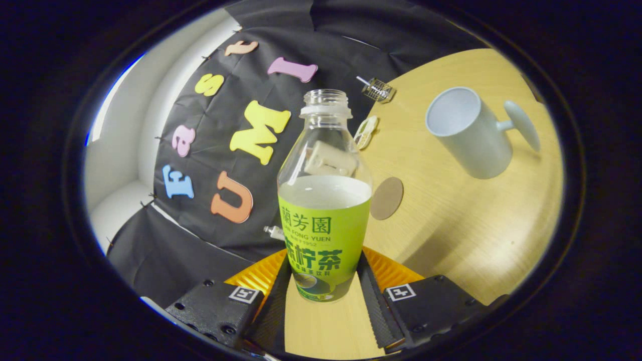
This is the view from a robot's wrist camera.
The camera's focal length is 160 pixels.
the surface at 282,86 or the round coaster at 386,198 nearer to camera The nearer one is the round coaster at 386,198.
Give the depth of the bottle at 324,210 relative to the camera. 7.9 cm or so.
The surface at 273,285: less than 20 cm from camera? Yes
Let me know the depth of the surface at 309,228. I'd estimate 8.1 cm.
